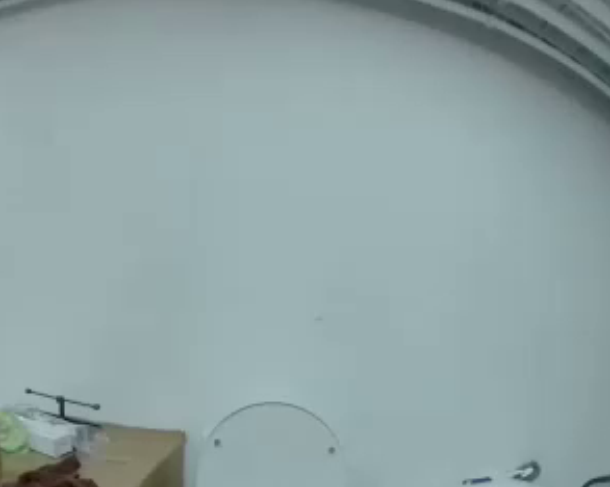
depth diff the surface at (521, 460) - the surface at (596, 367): -141 millimeters.
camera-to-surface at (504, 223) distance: 1109 millimeters.
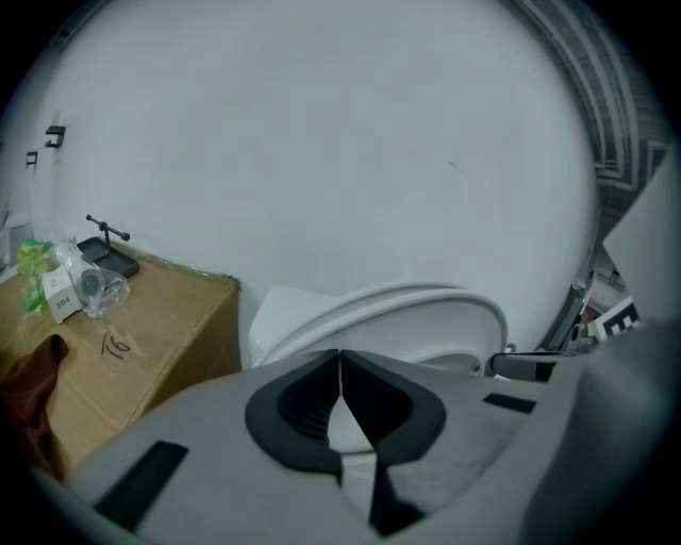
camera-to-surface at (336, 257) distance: 325 millimeters.
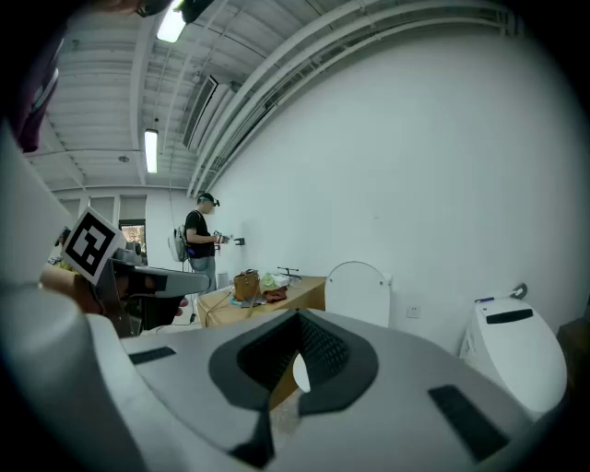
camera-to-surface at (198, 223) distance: 1477 millimeters.
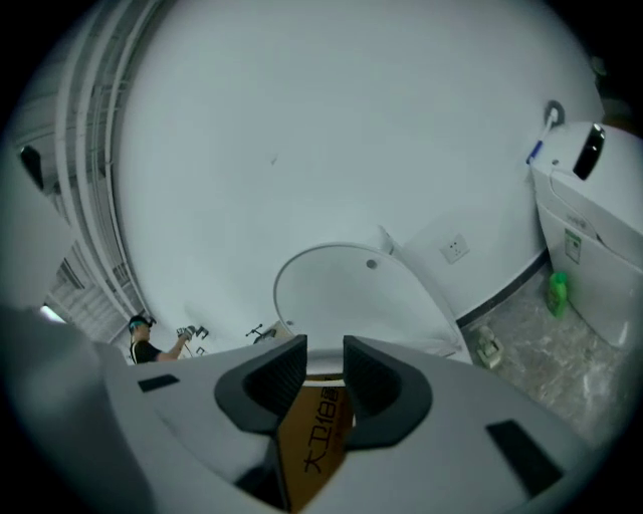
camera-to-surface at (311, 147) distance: 359 millimeters.
